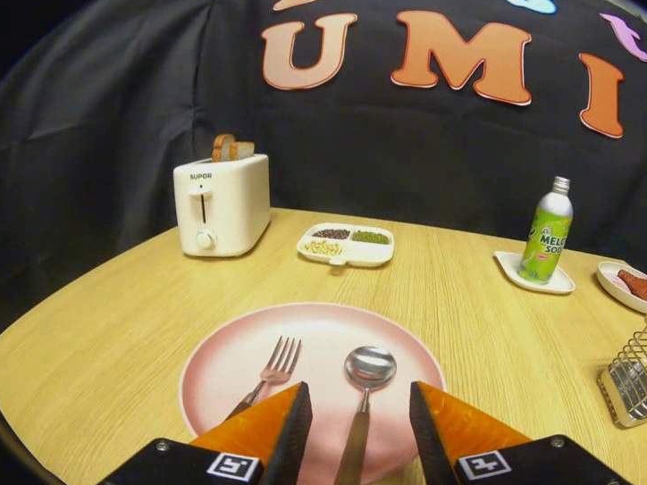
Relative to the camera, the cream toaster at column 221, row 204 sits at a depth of 42.1 centimetres.
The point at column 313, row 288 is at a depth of 38.2 centimetres.
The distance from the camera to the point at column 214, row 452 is 6.4 centimetres.
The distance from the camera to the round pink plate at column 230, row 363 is 23.0 centimetres.
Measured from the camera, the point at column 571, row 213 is 32.2 centimetres away.
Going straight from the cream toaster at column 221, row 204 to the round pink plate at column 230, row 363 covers 27.7 centimetres.
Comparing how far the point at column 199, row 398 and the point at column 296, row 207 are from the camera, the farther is the point at column 296, row 207.
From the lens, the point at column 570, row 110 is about 47.7 centimetres away.
